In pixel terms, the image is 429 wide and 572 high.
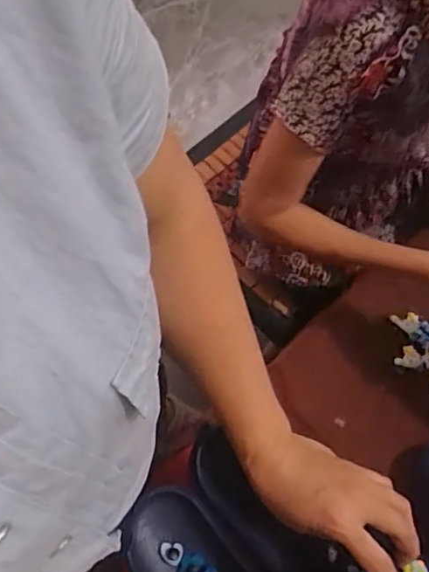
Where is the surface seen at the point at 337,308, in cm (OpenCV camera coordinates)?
(18.5, 3.6, 88.3)

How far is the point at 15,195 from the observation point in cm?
18.5

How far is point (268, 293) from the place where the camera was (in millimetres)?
1048

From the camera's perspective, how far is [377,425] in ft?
2.67

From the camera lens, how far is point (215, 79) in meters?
1.71

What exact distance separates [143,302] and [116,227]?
0.04 meters

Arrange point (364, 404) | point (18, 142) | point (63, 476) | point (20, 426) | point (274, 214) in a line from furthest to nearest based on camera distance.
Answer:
point (364, 404)
point (274, 214)
point (63, 476)
point (20, 426)
point (18, 142)

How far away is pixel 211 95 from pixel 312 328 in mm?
1034

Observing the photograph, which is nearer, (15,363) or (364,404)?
(15,363)

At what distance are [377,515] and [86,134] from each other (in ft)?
1.23

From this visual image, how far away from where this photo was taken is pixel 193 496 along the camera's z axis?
0.49m

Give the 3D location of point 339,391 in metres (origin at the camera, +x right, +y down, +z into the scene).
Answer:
(0.183, 0.156, 0.850)

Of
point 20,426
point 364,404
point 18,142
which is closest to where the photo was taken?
point 18,142

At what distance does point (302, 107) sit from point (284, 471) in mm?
374

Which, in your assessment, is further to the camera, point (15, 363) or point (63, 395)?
point (63, 395)

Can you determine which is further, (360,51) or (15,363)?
(360,51)

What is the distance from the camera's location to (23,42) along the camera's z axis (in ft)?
0.58

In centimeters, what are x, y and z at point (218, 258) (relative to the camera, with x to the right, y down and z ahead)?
(0.3, -2.0, 41.9)

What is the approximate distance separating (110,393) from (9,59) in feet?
0.45

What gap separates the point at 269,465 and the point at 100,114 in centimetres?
32.6

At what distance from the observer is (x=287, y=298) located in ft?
3.42

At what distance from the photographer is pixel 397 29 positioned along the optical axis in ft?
1.87

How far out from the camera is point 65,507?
253 millimetres
